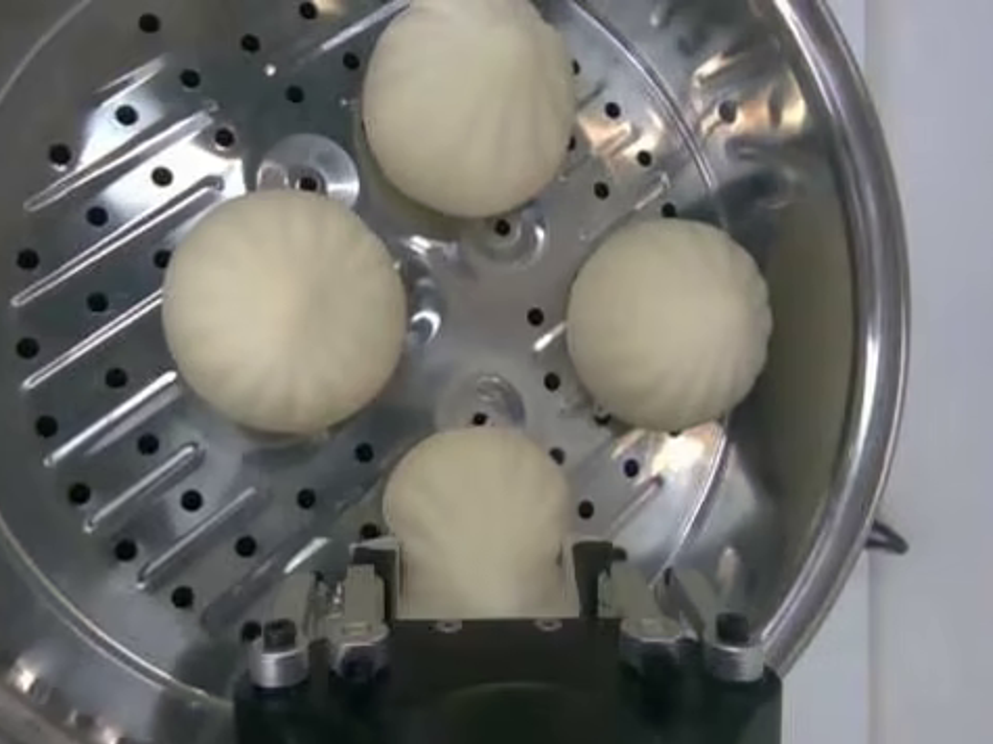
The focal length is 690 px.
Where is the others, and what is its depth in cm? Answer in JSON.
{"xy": [285, 310], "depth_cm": 20.0}
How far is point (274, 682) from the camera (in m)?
0.143
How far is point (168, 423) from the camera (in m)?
0.224
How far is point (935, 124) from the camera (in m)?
0.457
